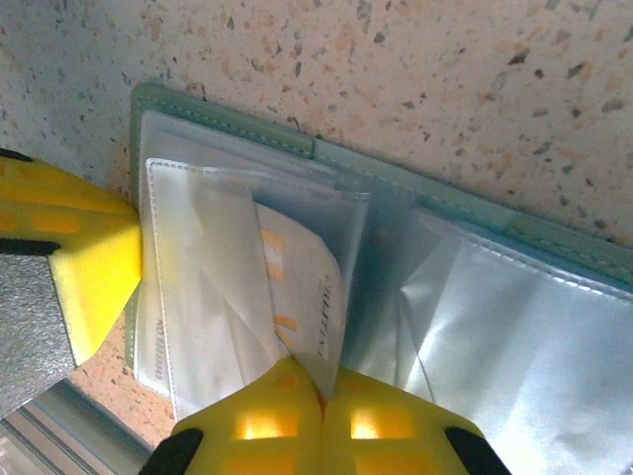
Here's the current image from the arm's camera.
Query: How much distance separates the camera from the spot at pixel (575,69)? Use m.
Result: 0.064
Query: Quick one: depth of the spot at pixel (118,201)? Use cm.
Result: 11.8
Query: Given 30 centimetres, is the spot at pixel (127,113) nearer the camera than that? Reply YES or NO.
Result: YES
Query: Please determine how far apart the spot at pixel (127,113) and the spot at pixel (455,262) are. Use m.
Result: 0.102
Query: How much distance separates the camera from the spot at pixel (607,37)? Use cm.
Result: 6.1
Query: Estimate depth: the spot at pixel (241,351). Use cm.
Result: 10.5
